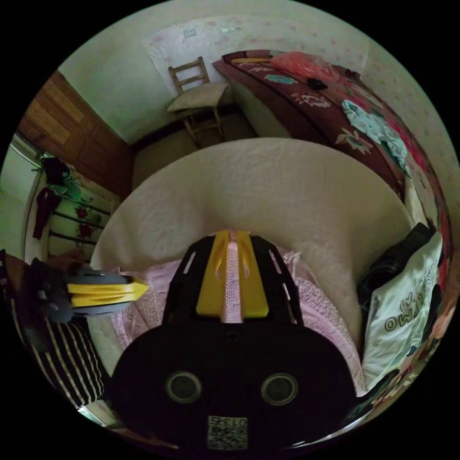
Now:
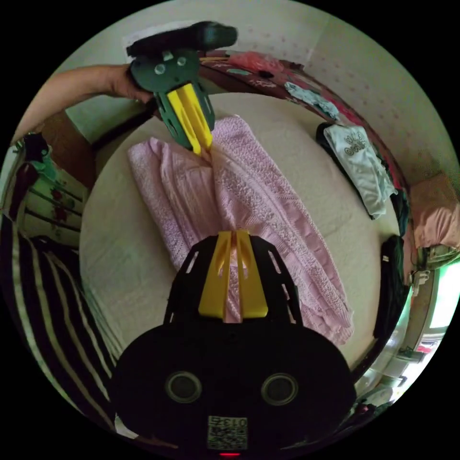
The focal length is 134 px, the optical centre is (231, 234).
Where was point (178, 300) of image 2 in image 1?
on the gripper
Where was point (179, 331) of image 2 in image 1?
on the gripper
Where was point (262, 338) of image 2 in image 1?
on the gripper
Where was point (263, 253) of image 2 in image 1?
on the gripper
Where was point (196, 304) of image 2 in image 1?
on the gripper
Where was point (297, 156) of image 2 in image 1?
hidden
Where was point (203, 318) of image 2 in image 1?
on the gripper
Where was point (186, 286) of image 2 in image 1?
on the gripper
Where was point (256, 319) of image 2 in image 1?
on the gripper
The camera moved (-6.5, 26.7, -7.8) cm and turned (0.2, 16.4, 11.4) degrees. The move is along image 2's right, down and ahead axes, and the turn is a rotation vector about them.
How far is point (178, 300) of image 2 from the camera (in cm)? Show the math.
Match in image 1: it moves with the camera, so can't triangulate
Estimated depth ≈ 6.4 cm
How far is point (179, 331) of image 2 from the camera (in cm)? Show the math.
Match in image 1: it moves with the camera, so can't triangulate
Estimated depth ≈ 4.6 cm
